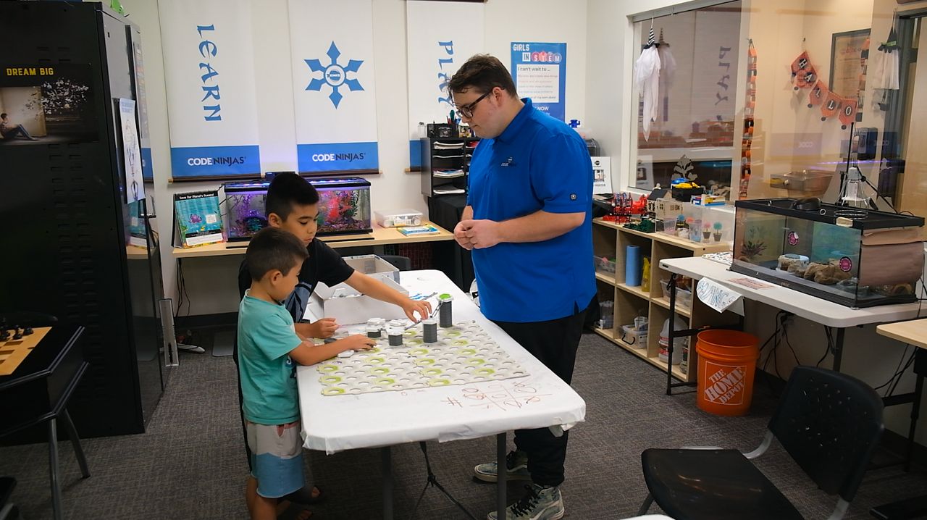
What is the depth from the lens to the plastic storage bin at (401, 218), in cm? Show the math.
Edges: (375, 219), (423, 216)
Real size parallel to the image plane ≈ 35.0 cm
Size in pixels = √((423 - 375)² + (219 - 216)²) = 48 px
Focal length ≈ 660 px
Distance from the camera = focal length × real size / size in pixels = 660 × 35.0 / 48 = 481.2 cm
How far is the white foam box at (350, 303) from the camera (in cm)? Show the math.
Edges: (308, 303), (407, 291)
Real size parallel to the image plane ≈ 35.9 cm
Size in pixels = √((407 - 308)² + (303 - 291)²) = 100 px
Distance from the camera = focal length × real size / size in pixels = 660 × 35.9 / 100 = 236.9 cm
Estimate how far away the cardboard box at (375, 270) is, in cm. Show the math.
Edges: (343, 257), (400, 279)
Real size parallel to the image plane ≈ 27.7 cm
Size in pixels = √((400 - 343)² + (279 - 257)²) = 61 px
Distance from the camera = focal length × real size / size in pixels = 660 × 27.7 / 61 = 299.7 cm
